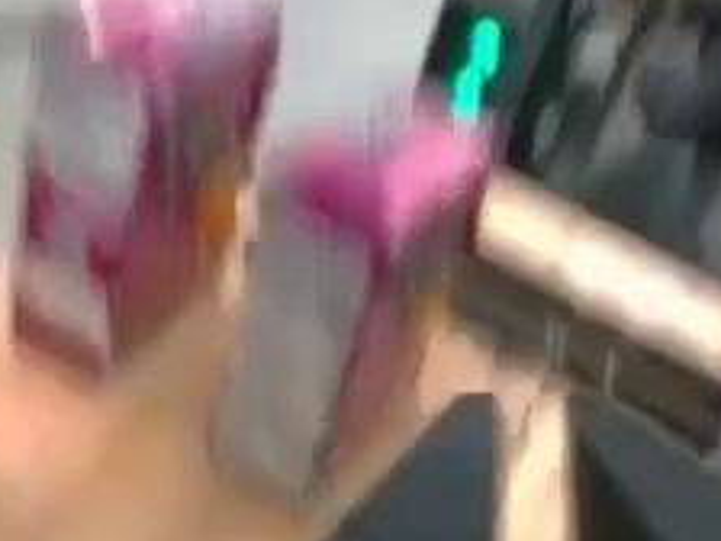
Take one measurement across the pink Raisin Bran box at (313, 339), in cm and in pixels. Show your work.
Physical size ≈ 12.3 cm
Edge pixels: (255, 482), (403, 121)
Size in pixels = sqrt((403 - 255)^2 + (482 - 121)^2) = 390 px
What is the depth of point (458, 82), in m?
2.207
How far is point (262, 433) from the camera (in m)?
0.323
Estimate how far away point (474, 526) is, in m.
0.074
